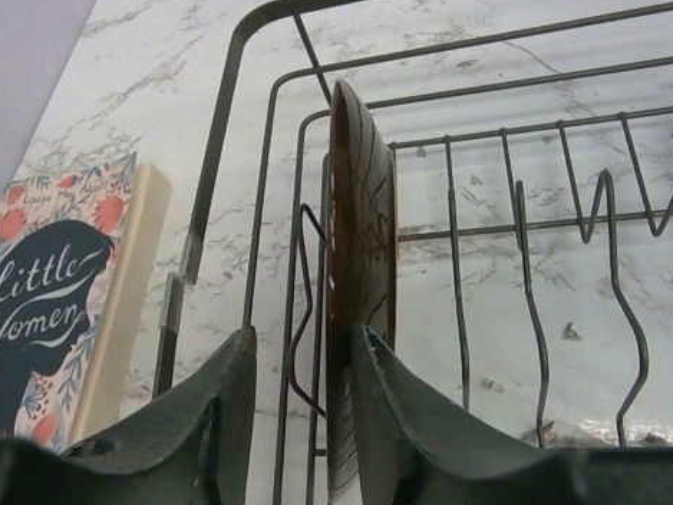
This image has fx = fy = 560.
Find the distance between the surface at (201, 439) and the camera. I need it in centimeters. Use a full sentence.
The distance between the lens and the surface at (201, 439) is 7.8 centimeters.

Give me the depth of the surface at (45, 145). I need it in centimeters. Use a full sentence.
The distance between the lens and the surface at (45, 145) is 44.2 centimeters.

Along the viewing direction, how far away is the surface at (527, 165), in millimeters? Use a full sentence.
Measured from the camera, the surface at (527, 165) is 327 millimeters away.

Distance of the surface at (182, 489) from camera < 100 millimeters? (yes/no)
Yes

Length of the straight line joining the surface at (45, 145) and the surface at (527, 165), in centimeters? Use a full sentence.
The actual distance between the surface at (45, 145) and the surface at (527, 165) is close to 36.3 centimeters.

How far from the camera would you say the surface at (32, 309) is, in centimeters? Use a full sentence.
Along the camera's viewing axis, the surface at (32, 309) is 33.3 centimeters out.

